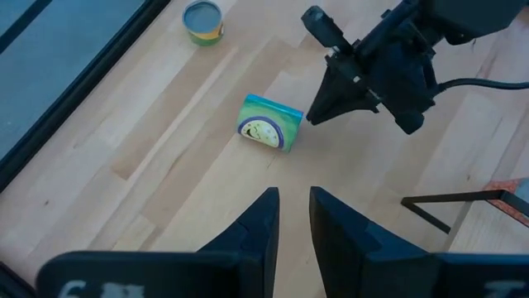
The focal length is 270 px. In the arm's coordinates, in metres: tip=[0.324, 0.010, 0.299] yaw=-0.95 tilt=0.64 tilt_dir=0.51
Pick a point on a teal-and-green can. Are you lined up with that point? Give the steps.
Teal-and-green can: pixel (269, 124)
Going straight down, the gripper lands at: (257, 221)
Error right in the image ≈ 0.011 m
Error up in the image ≈ 0.129 m
Image right, in the arm's axes = (cos(yaw), sin(yaw)) = (cos(-0.95), sin(-0.95)) = (0.582, -0.813)
Image up, in the arm's axes = (-sin(yaw), cos(yaw)) = (0.813, 0.582)
Move = error right · image right + error up · image up = 0.011 · (0.582, -0.813) + 0.129 · (0.813, 0.582) = (0.111, 0.066) m
Target = tip + move = (0.324, 0.010) + (0.111, 0.066) = (0.435, 0.076) m
Length of the move = √(0.111² + 0.066²) = 0.129 m
Lined up (within 0.02 m)? 0.129 ≥ 0.02, so no
